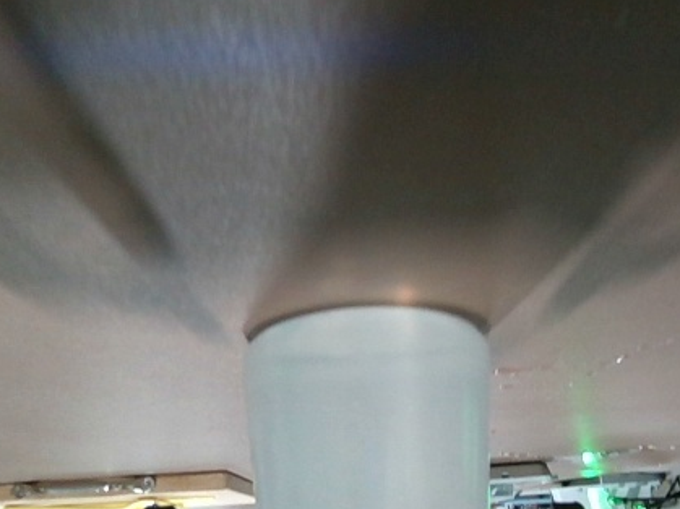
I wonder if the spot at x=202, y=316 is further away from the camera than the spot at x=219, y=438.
No.
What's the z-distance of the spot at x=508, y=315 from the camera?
Approx. 17.1 cm.
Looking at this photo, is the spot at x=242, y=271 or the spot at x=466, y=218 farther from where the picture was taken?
The spot at x=242, y=271.
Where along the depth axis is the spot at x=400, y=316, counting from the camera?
Approx. 16.0 cm.
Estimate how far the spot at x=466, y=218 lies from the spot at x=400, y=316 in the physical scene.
Approx. 5.1 cm.
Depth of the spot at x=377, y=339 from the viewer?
Approx. 15.8 cm.
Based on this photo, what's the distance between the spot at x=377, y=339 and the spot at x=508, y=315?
Approx. 4.0 cm.
